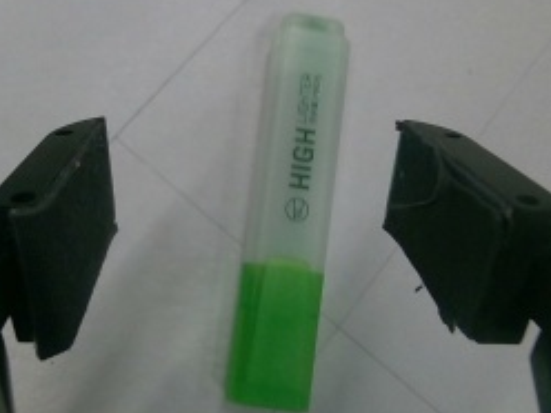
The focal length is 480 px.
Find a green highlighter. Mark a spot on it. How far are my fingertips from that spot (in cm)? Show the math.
Where the fingertips would meet: at (241, 179), depth: about 10.8 cm
Green highlighter: at (294, 225), depth: about 14.3 cm
Ahead = object depth - fingertip depth = 14.3 - 10.8 = 3.5 cm
Right of the fingertips: about 1.7 cm
Down from the fingertips: about 1.2 cm
Straight-line distance = sqrt(ahead^2 + right^2 + down^2) = sqrt(3.5^2 + 1.7^2 + 1.2^2) = 4.1 cm
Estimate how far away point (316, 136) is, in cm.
14.7
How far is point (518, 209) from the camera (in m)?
0.075
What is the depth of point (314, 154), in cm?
14.7
